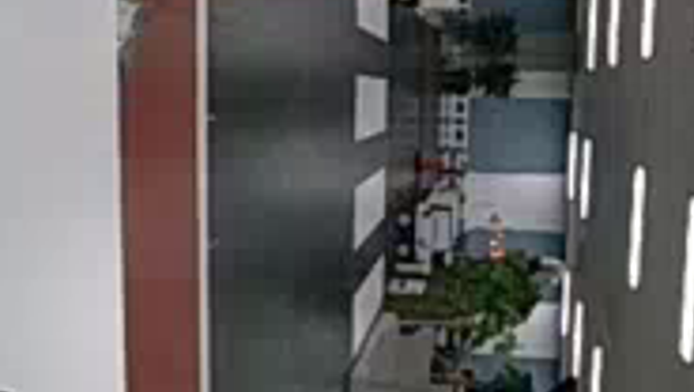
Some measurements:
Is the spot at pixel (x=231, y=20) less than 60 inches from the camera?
no
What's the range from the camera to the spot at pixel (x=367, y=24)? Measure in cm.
721 centimetres
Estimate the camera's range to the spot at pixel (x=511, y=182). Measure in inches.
398 inches
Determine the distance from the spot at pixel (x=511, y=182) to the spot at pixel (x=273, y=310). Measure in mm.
6283 millimetres
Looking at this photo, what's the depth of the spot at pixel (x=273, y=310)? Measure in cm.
436 centimetres
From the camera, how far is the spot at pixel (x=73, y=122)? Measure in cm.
58 centimetres
